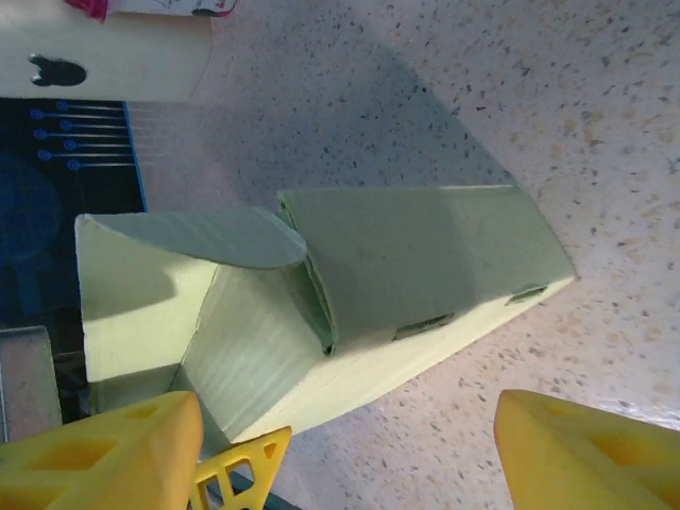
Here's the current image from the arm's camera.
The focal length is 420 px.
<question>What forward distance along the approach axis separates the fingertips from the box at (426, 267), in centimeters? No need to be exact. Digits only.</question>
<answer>3</answer>
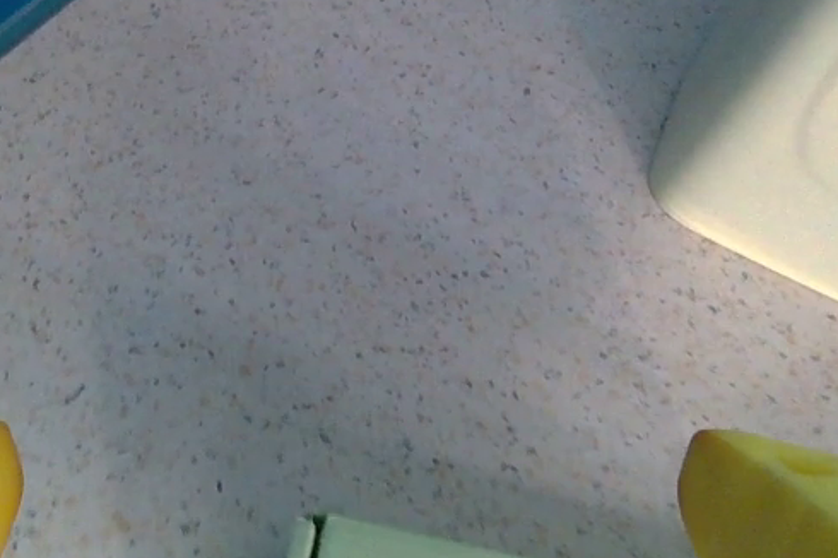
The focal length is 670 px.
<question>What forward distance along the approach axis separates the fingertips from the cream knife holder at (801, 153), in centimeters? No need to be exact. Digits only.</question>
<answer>16</answer>
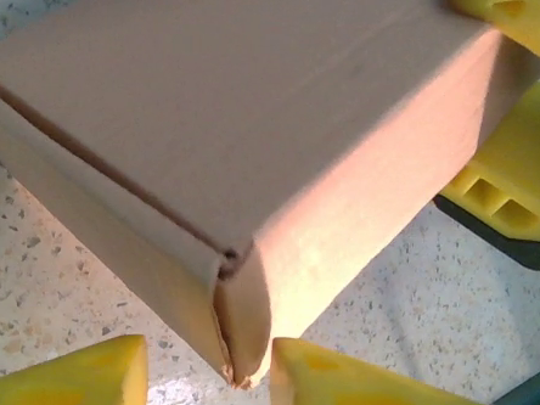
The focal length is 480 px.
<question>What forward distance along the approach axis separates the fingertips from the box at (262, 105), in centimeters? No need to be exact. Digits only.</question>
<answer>3</answer>
